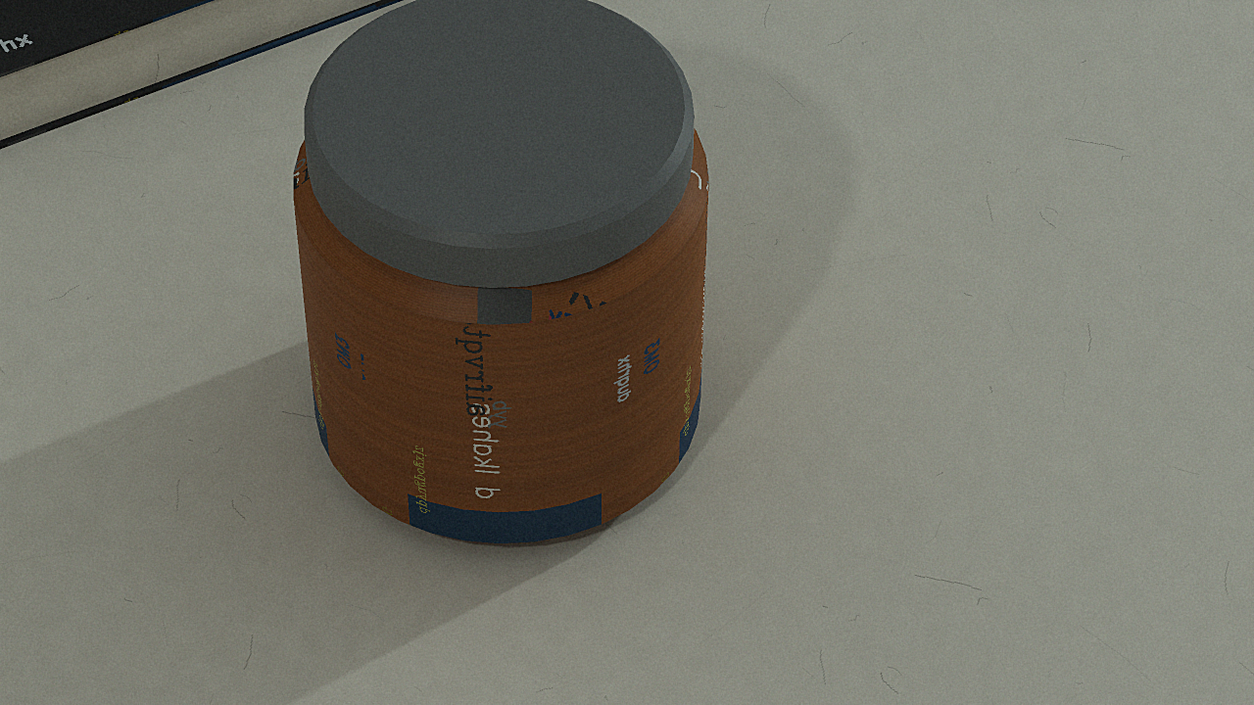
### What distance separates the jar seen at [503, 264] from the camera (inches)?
23.4

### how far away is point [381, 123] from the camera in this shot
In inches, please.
24.2

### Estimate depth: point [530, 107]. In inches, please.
24.3

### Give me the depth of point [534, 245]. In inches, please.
23.3

